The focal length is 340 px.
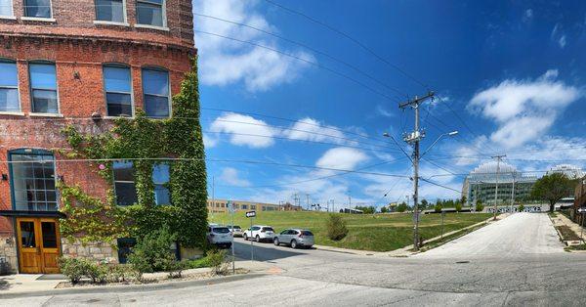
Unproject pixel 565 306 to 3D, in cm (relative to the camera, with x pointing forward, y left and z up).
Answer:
(877, -712, -398)

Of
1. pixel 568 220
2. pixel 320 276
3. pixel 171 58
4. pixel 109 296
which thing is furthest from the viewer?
pixel 568 220

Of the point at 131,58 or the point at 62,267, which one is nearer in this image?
the point at 62,267

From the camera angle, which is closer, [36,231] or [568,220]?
[36,231]

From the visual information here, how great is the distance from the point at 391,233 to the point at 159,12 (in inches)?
1128

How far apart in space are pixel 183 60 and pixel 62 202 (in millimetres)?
9152

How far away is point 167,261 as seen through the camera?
1538 cm

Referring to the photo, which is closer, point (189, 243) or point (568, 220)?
point (189, 243)

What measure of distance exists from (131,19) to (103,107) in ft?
15.6

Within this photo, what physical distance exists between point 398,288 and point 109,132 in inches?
582

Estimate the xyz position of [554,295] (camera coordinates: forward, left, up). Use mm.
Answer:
(9930, -7707, -4192)

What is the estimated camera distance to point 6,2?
53.2 ft

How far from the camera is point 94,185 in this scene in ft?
53.7

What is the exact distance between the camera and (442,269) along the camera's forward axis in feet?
53.3

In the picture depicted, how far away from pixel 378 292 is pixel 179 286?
7.31 meters

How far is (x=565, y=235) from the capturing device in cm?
3444

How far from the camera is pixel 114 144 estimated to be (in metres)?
16.5

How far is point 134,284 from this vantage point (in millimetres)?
12789

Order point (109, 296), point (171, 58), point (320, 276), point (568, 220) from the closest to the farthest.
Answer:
point (109, 296) < point (320, 276) < point (171, 58) < point (568, 220)

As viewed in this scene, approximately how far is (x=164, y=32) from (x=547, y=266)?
72.6ft

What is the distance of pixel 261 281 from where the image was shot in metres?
13.9

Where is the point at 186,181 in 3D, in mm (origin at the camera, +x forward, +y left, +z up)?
(17531, 5570, -1450)

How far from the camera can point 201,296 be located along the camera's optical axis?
11.1m
